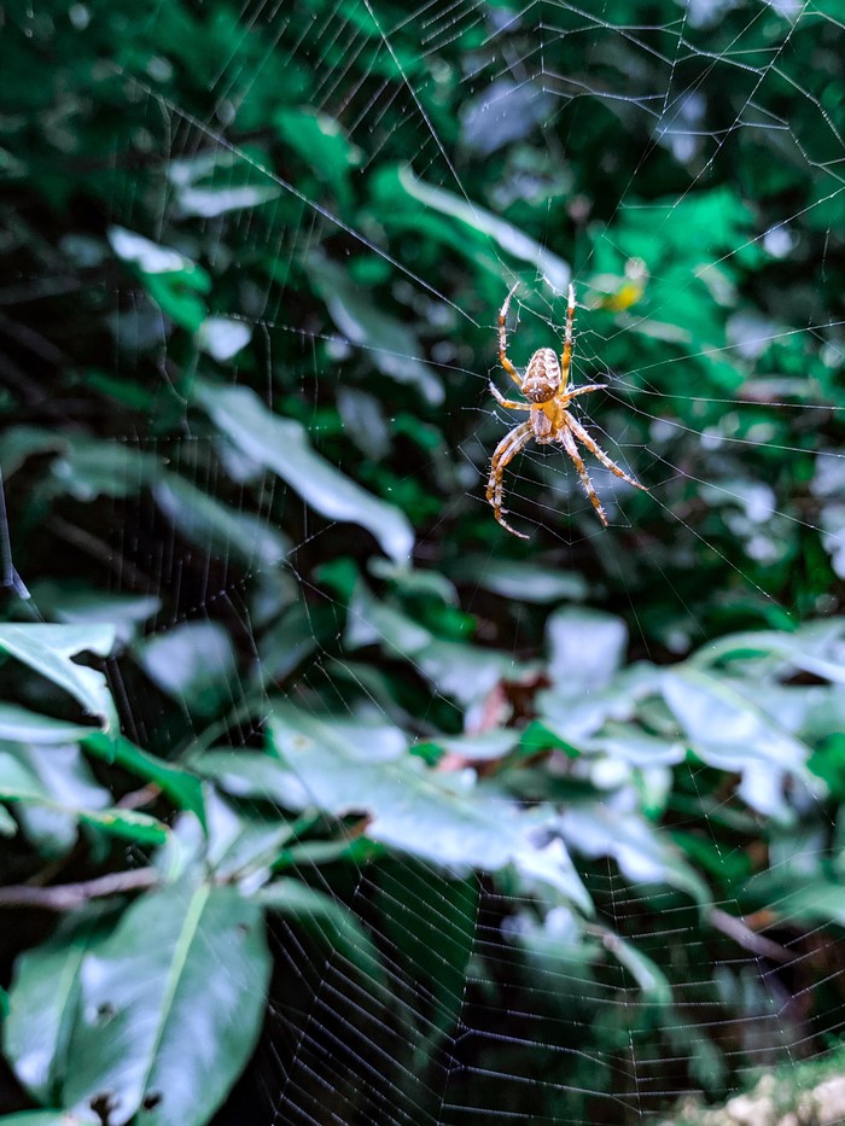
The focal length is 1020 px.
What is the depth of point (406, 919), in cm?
23.5
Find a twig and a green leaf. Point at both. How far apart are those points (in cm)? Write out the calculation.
Twig: at (749, 937), depth ≈ 26.3 cm
Green leaf: at (414, 801), depth ≈ 19.1 cm
Gap in the image plane ≈ 10.0 cm
Depth gap = 26.3 - 19.1 = 7.2 cm
Distance = √(gap in the image plane² + depth gap²) = √(10.0² + 7.2²) = 12.3 cm
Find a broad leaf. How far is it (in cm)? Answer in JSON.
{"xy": [303, 466], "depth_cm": 21.1}
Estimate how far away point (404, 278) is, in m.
0.268
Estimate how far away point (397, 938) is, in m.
0.238
